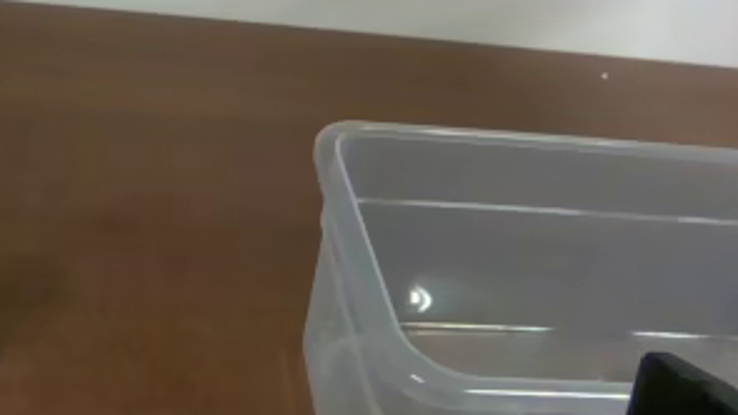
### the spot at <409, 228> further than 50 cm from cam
no

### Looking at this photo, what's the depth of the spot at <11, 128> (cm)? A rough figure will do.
43 cm

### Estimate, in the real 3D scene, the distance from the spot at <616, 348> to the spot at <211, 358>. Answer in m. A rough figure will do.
0.19 m

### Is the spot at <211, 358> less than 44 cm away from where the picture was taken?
yes

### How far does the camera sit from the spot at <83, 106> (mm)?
467 mm

